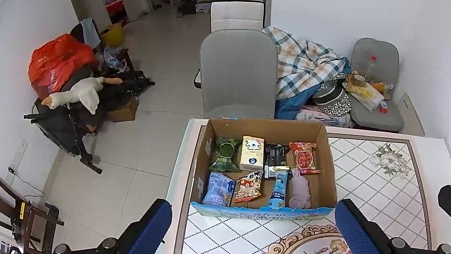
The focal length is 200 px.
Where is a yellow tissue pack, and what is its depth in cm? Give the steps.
Location: (251, 153)
Edge pixels: (240, 152), (263, 156)
Size in the image = √((263 - 240)² + (156 - 152)²) = 23 px
Actual size ≈ 6.4 cm
Distance from the camera = focal length · actual size / size in the image = 200 · 6.4 / 23 = 55.7 cm
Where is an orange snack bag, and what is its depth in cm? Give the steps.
Location: (249, 187)
Edge pixels: (247, 201), (249, 173)
Size in the image = √((249 - 247)² + (201 - 173)²) = 28 px
Actual size ≈ 7.3 cm
Distance from the camera = focal length · actual size / size in the image = 200 · 7.3 / 28 = 52.1 cm
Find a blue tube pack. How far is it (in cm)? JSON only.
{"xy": [280, 189], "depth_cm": 46.5}
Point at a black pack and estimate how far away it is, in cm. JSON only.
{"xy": [275, 156], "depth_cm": 57.2}
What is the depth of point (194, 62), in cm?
210.9
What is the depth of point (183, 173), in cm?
57.6
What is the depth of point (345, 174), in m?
0.569
